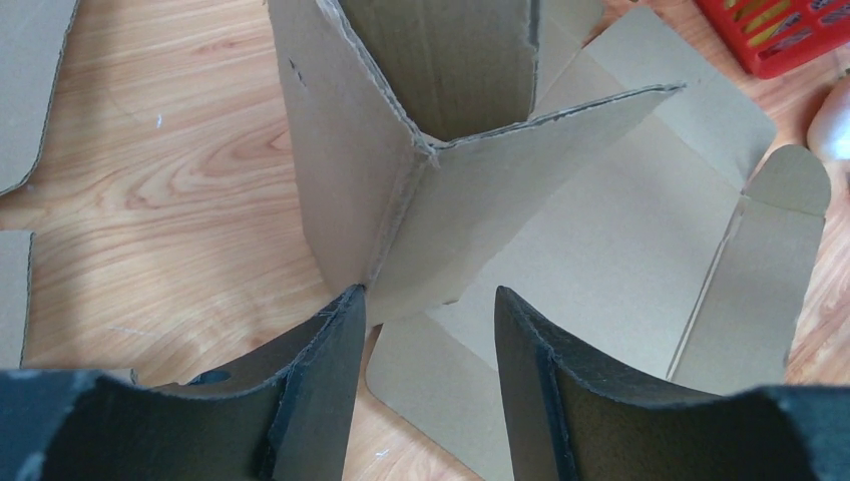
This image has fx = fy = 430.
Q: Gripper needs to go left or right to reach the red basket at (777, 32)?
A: It's right for the red basket.
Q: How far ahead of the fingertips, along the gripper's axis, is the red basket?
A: Looks like 298 mm.
